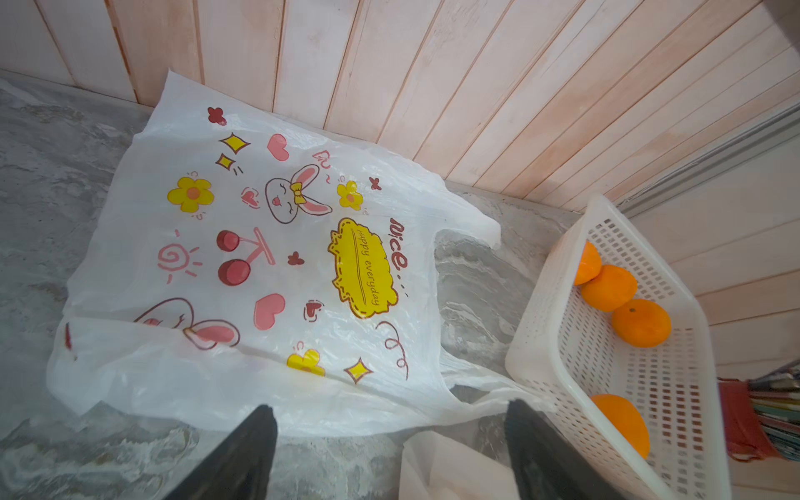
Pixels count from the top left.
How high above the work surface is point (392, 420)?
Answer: around 1.6 cm
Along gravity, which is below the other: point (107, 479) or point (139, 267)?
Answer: point (107, 479)
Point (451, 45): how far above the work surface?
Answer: around 15.1 cm
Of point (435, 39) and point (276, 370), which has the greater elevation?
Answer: point (435, 39)
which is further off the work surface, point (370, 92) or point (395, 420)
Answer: point (370, 92)
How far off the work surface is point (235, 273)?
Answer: around 2.4 cm
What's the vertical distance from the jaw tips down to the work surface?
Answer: around 18.6 cm
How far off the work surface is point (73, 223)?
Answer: around 0.0 cm
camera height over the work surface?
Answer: around 28.3 cm
